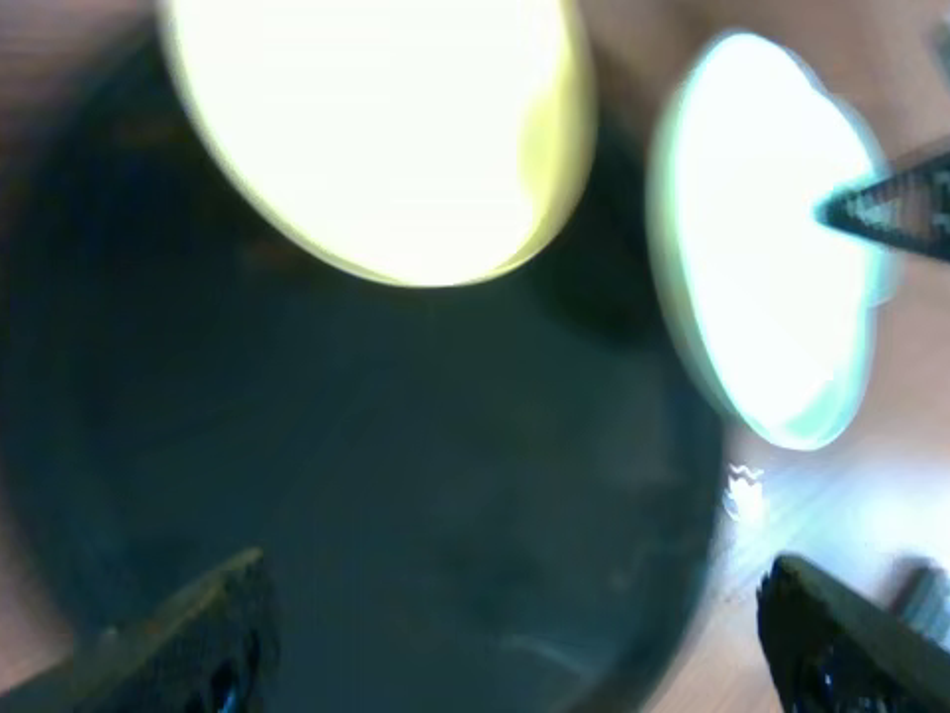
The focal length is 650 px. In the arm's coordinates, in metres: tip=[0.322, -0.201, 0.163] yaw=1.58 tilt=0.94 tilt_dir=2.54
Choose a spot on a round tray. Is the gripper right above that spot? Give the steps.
Round tray: at (452, 442)
Going straight down, the gripper lands at: (219, 552)
Gap right in the picture ~ 0.092 m
Gap up in the picture ~ 0.048 m
Picture right, in the arm's axes = (cos(yaw), sin(yaw)) = (cos(1.58), sin(1.58)) = (-0.009, 1.000)
Picture up, in the arm's axes = (-sin(yaw), cos(yaw)) = (-1.000, -0.009)
Move = gap right * picture right + gap up * picture up = 0.092 * (-0.009, 1.000) + 0.048 * (-1.000, -0.009) = (-0.049, 0.092) m
Goal = tip + move = (0.322, -0.201) + (-0.049, 0.092) = (0.273, -0.109) m
Length of the move = sqrt((-0.049)**2 + 0.092**2) = 0.104 m
Lined up (within 0.02 m)? 0.104 >= 0.02, so no
